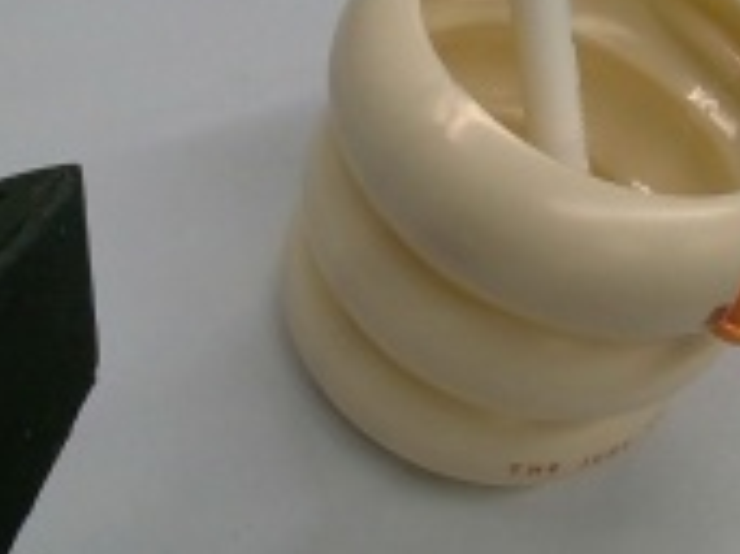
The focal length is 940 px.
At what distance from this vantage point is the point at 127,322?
0.231 metres

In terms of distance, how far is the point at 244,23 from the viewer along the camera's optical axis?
301 mm

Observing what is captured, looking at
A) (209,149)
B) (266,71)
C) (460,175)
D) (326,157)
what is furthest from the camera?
(266,71)

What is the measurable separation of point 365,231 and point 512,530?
8.6 centimetres

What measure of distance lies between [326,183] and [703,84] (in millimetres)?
93

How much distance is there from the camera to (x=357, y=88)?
0.554 ft

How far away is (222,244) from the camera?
0.250m

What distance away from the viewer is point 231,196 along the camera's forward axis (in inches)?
10.21

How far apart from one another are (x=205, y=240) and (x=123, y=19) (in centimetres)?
8.8

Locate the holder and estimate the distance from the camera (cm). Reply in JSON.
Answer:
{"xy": [560, 214], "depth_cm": 15.3}

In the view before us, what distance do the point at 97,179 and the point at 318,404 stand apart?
87mm

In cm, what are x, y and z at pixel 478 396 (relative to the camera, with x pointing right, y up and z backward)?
(2.1, -2.3, -18.7)

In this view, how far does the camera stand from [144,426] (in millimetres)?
217

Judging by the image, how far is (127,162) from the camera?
0.259 metres

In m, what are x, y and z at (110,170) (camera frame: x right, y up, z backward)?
(-0.071, 0.029, -0.256)

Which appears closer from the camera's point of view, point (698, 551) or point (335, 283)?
point (335, 283)

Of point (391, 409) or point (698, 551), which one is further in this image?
point (698, 551)

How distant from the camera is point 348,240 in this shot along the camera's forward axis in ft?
0.613
